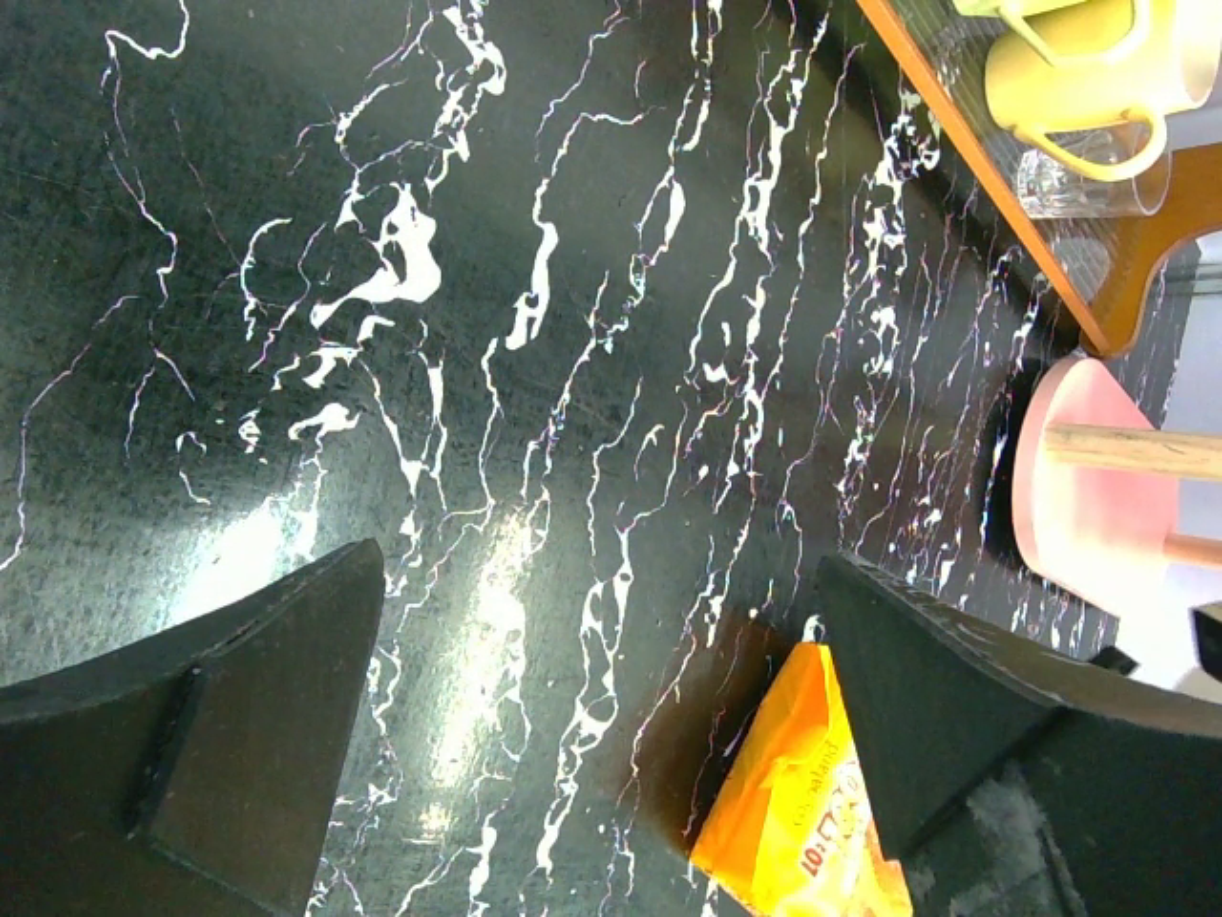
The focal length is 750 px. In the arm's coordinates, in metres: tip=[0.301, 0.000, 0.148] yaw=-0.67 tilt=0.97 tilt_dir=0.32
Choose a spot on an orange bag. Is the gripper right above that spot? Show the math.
Orange bag: at (787, 841)
Spot straight below the gripper: (353, 485)
Offset right in the picture ~ 0.192 m
Offset up in the picture ~ -0.184 m
Picture right, in the arm's axes = (cos(yaw), sin(yaw)) = (cos(-0.67), sin(-0.67)) = (0.784, -0.621)
Picture up, in the arm's axes = (-sin(yaw), cos(yaw)) = (0.621, 0.784)
Move = offset right * picture right + offset up * picture up = 0.192 * (0.784, -0.621) + (-0.184) * (0.621, 0.784) = (0.036, -0.263) m
Target = tip + move = (0.301, 0.000) + (0.036, -0.263) = (0.337, -0.263) m
Length of the move = sqrt(0.036**2 + (-0.263)**2) = 0.265 m
Lined up (within 0.02 m)? 0.265 >= 0.02, so no
